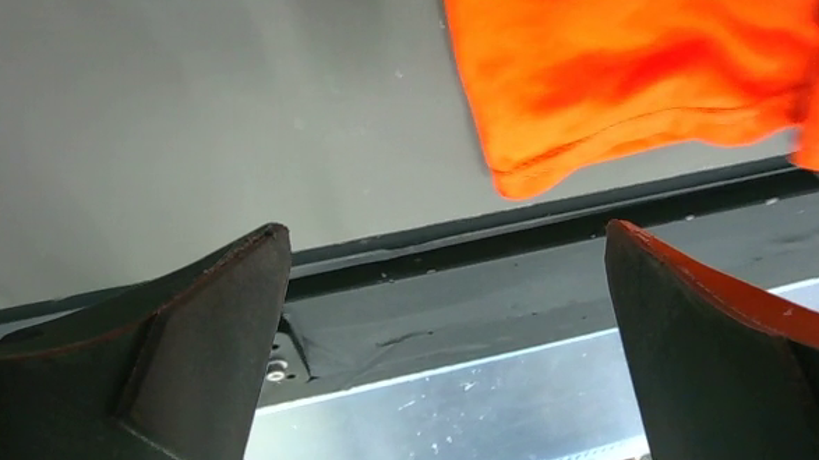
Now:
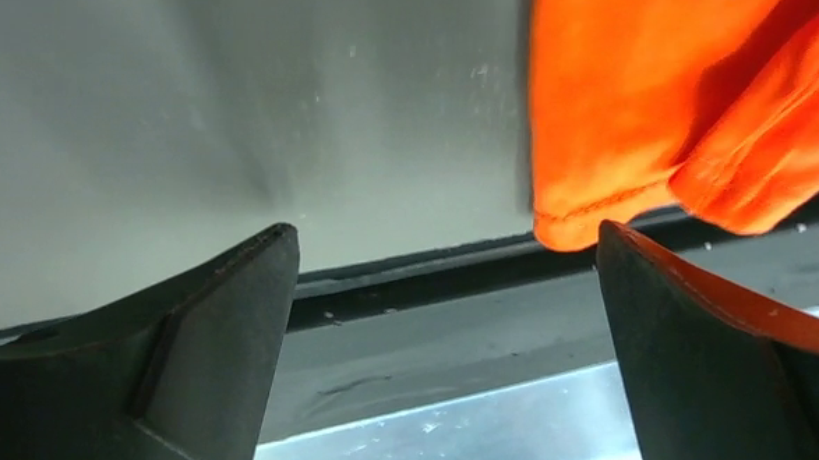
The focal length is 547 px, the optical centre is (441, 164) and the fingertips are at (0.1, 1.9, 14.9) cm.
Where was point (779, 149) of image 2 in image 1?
[688, 113]
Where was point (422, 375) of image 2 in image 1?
[458, 332]
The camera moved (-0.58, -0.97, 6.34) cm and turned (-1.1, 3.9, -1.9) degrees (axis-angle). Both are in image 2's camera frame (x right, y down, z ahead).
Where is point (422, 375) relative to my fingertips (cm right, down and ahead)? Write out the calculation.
In image 1: (458, 332)
Lens distortion: small
Corrected for the turn = (458, 332) rotated by (1.1, -3.9, 1.9) degrees = (415, 321)
Disparity in y = 321 - 375 = -54 px
Pixels from centre = 321 - 164 = 157 px
Depth = (focal length · move down - pixels from centre · move ahead) / disparity = (547 · (-0.97) - 157 · 6.34) / (-54) = (-530.59 - 995.38) / (-54) = -1525.97 / (-54) = 28.3 cm
Right of the camera = (x - centre x) · depth / focal length = (422 - 441) · 28.3 / 547 = -1.0 cm
Down from the camera = (y - centre y) · depth / focal length = (375 - 164) · 28.3 / 547 = 10.9 cm
Offset = (right, down, depth) - fingertips = (-1.0, 10.9, 28.3) - (0.1, 1.9, 14.9) = (-1.1, 9.0, 13.4) cm
If I closed now, would that point be between the fingertips? no
